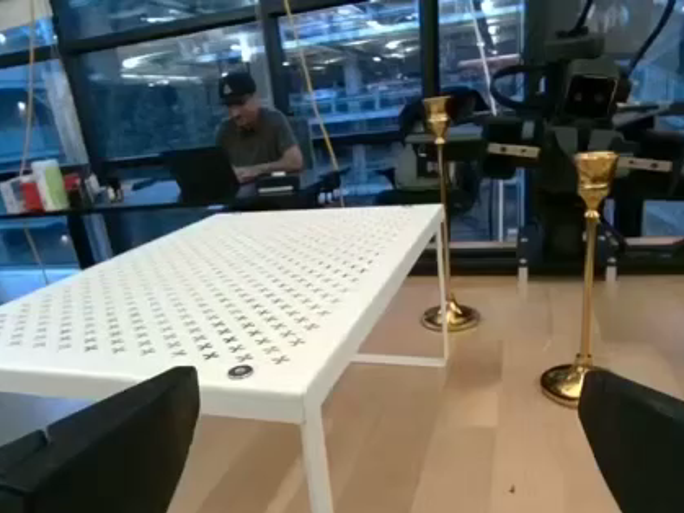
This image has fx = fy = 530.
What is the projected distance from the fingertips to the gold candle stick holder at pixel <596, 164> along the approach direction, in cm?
34.2

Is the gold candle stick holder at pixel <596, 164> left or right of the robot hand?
right

